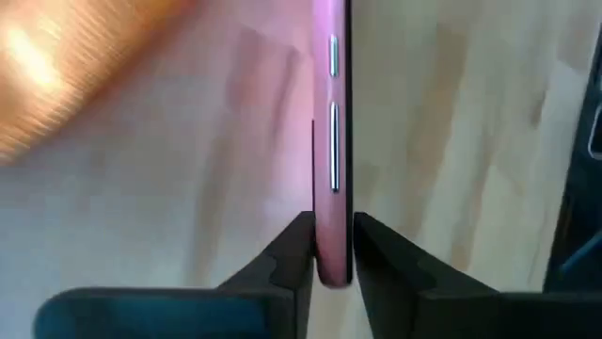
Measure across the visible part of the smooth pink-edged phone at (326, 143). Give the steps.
Actual size ≈ 1.0 cm
Endpoints: (313, 143), (350, 143)
Size in the image = 350 − 313 = 37 px
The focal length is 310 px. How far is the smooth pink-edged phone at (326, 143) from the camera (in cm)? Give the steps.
Distance = focal length × actual size / size in the image = 310 × 1.0 / 37 = 8.4 cm
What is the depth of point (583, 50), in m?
0.243
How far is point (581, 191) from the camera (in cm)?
24.8
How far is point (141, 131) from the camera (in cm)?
11.5
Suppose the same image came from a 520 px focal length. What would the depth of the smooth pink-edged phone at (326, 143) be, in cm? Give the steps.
Distance = focal length × actual size / size in the image = 520 × 1.0 / 37 = 14.1 cm
